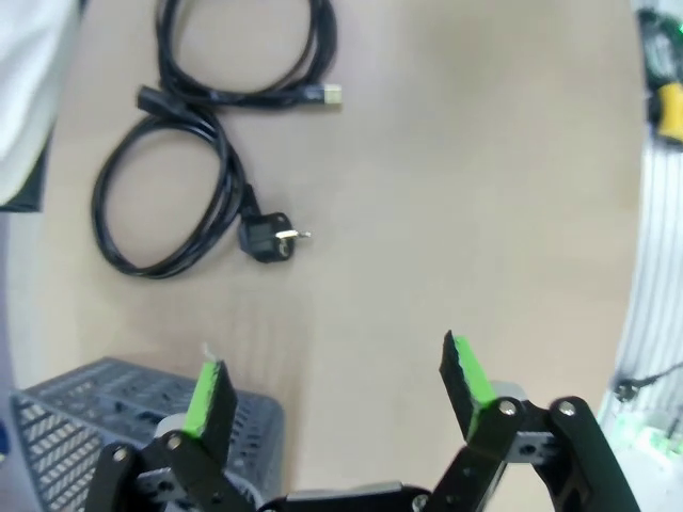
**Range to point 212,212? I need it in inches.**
11.4 in

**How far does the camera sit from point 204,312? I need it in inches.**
12.5 in

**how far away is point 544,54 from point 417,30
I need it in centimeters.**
11.9 cm

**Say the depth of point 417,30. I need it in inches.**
11.3 in

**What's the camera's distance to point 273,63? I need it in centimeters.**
29.5 cm

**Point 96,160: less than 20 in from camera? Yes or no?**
yes

